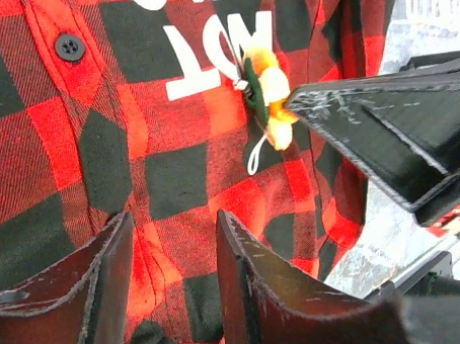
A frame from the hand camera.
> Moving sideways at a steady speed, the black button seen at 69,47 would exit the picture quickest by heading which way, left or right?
left
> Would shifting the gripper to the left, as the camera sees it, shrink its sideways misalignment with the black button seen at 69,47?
yes
